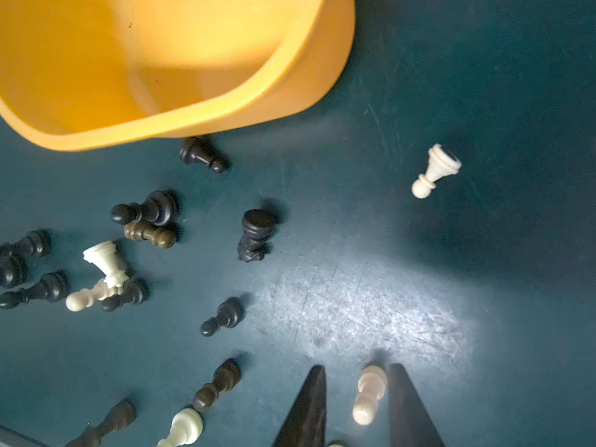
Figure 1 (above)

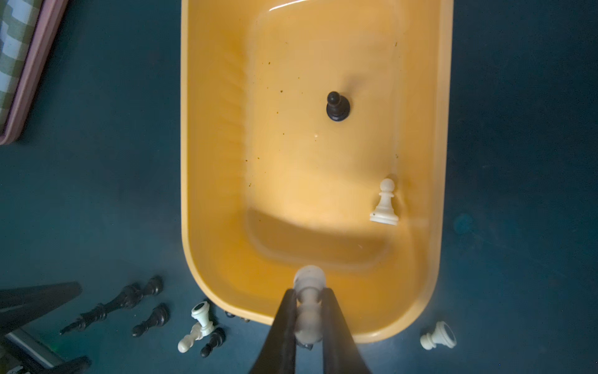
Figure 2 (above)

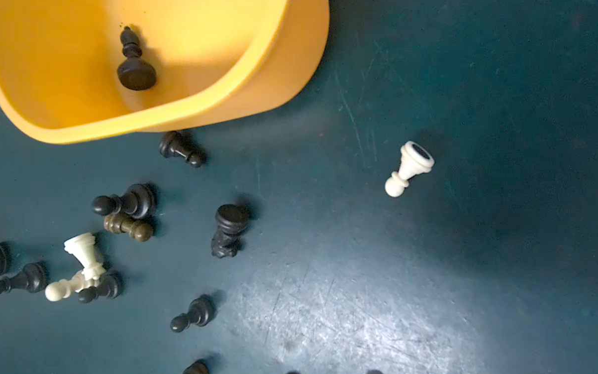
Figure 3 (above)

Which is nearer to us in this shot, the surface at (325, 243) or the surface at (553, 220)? Looks like the surface at (553, 220).
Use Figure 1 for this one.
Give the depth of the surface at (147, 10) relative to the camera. Looks like 18.8 cm.
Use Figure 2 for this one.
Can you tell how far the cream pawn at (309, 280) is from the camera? Approximately 9.1 cm.
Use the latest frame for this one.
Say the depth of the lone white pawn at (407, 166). The depth is 15.1 cm.
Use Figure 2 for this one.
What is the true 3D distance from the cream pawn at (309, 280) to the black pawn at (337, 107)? About 12.3 cm apart.
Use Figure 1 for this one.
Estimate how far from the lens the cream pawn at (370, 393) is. Maybe 15.1 cm.
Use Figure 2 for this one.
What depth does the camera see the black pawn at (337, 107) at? I'd say 16.5 cm.
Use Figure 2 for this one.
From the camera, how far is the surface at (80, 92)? Roughly 28.3 cm.
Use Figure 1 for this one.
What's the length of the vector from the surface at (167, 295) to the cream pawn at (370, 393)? The distance is about 15.0 cm.
